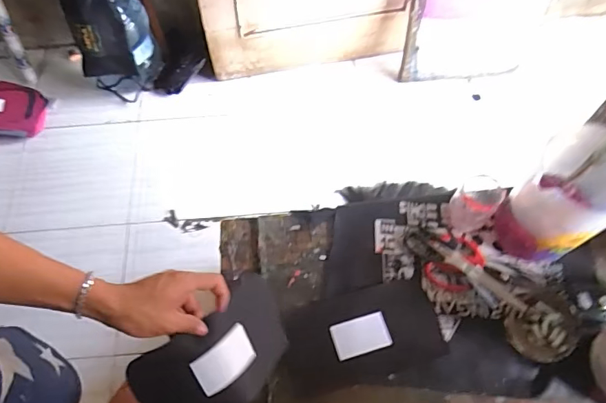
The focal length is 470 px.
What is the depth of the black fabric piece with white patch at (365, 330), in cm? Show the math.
Opposite edges: (281, 363), (438, 320)
True size ≈ 24.6 cm
Size in pixels = √((438 - 281)² + (363 - 320)²) = 163 px
Distance from the camera = focal length × true size / size in pixels = 470 × 24.6 / 163 = 70.9 cm
